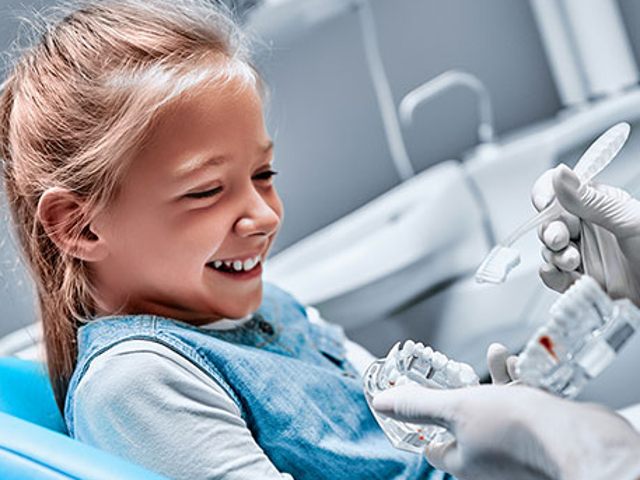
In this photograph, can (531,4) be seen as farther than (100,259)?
Yes

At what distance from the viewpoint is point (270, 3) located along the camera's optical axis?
1386 mm

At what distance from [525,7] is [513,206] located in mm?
396

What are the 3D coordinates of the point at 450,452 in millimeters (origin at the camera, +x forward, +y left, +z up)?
(481, -78, -128)

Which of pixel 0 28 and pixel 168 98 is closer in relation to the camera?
pixel 168 98

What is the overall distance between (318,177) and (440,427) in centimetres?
106

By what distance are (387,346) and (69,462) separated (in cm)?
88

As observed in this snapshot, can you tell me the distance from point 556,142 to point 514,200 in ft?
0.42

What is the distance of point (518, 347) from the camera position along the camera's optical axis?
143 cm

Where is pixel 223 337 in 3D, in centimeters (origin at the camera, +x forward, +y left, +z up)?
(79, 9, -10)

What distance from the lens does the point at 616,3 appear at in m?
1.44

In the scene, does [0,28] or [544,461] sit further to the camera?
[0,28]

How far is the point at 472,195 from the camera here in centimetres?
147

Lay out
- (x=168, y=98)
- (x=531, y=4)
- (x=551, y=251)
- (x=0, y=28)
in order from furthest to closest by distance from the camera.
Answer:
(x=531, y=4) → (x=0, y=28) → (x=168, y=98) → (x=551, y=251)

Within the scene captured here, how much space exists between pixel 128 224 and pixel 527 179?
899 mm

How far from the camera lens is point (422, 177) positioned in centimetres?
157

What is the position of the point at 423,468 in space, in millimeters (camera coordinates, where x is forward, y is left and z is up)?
(770, -100, -220)

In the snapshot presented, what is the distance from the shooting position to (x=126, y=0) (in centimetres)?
88

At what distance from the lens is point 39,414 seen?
0.84m

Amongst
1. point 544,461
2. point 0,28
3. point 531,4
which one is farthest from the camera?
point 531,4

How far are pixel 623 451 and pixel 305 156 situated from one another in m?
1.18

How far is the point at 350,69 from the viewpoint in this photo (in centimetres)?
153

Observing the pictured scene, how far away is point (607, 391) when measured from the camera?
1.26m
